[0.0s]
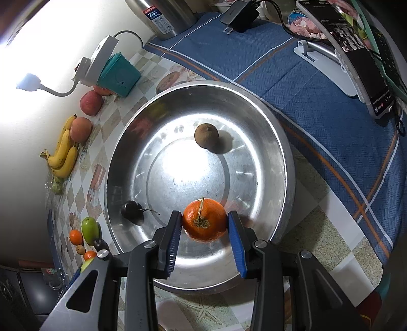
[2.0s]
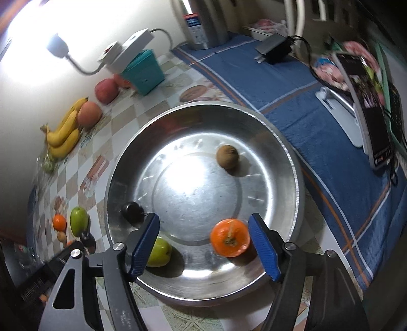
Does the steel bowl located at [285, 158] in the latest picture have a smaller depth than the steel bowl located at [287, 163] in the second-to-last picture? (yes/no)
no
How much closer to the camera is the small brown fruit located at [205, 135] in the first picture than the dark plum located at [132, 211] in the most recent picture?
3.0 cm
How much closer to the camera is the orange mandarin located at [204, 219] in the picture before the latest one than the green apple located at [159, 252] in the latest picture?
2.6 cm
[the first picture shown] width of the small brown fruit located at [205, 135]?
2.5 cm
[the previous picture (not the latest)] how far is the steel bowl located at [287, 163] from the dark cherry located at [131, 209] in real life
18.7 cm
